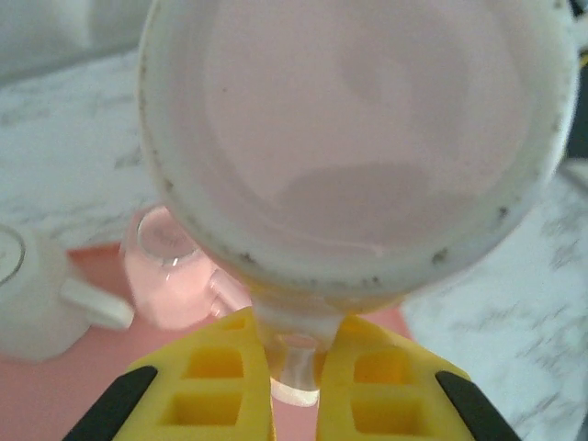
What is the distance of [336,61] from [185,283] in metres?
0.219

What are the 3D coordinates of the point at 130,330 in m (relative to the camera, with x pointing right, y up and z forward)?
(-0.144, -0.099, 0.318)

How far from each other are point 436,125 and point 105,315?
28.2cm

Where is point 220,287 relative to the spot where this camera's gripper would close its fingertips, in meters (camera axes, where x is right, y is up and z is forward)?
(-0.056, -0.023, 0.182)

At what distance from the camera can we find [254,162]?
0.210ft

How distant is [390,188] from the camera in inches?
2.43

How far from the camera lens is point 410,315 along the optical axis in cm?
39.2

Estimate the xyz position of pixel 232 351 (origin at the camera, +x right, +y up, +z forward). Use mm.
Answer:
(-12, -26, 71)

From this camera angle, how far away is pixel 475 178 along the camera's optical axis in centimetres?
6.0

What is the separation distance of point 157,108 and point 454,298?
428mm

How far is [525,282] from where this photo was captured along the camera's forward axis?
1.491 ft

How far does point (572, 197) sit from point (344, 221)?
2.195 ft

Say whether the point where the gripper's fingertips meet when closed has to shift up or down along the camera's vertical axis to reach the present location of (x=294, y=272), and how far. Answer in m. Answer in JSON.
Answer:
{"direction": "up", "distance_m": 0.021}

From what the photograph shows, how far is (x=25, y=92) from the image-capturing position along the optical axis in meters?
0.425

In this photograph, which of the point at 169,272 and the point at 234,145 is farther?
the point at 169,272

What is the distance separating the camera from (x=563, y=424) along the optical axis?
0.370 m

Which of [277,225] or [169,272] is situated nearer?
[277,225]

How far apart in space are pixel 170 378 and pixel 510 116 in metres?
0.073

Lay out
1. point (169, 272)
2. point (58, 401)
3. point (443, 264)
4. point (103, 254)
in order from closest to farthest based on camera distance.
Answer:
point (443, 264), point (169, 272), point (58, 401), point (103, 254)

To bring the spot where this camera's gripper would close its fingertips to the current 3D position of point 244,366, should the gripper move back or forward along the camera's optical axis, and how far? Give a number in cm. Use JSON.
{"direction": "back", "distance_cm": 2.8}

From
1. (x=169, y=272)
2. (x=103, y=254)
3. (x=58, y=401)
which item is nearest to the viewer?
(x=169, y=272)

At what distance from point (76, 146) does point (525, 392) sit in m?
0.559

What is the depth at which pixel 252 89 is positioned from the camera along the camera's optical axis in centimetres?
6.6

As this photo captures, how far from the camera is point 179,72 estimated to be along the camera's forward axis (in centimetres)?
6.6

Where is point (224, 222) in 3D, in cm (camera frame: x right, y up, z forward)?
(-1.1, -0.1, 5.9)

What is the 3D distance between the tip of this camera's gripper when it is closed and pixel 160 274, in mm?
172
